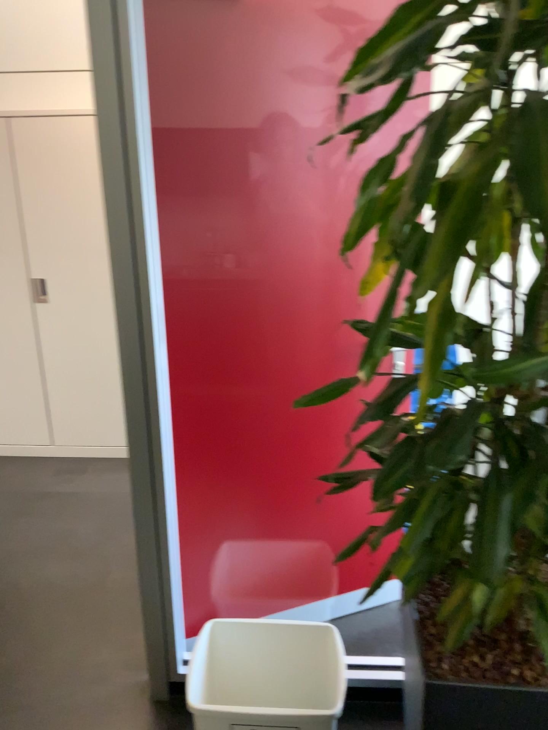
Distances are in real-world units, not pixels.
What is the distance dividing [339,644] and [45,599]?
118cm

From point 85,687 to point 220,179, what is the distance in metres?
1.65

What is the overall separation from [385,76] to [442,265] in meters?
0.29

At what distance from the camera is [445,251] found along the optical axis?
27.1 inches

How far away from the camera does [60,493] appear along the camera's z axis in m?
3.15

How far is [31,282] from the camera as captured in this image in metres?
3.27

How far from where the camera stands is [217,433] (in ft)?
6.23

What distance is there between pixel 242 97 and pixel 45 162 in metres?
1.81

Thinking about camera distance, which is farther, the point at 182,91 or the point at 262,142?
the point at 262,142

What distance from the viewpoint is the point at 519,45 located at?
856 mm

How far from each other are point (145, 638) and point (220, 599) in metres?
0.30

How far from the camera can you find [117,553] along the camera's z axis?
2.63 m

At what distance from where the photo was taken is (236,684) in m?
1.87

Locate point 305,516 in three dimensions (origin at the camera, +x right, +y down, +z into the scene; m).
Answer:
(0.11, 0.55, 2.11)

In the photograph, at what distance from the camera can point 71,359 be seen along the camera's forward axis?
339 cm

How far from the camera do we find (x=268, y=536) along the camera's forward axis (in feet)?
6.82

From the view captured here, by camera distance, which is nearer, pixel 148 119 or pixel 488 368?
pixel 488 368

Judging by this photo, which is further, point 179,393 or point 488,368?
point 179,393

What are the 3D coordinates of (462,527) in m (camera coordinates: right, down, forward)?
(0.31, 0.28, 1.00)

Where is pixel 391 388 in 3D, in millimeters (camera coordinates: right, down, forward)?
(194, 51, 994)

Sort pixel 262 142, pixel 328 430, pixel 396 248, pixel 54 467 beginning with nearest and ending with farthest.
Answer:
pixel 396 248 → pixel 262 142 → pixel 328 430 → pixel 54 467

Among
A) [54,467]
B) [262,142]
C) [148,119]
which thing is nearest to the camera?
[148,119]

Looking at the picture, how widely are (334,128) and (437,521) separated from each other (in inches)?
47.9
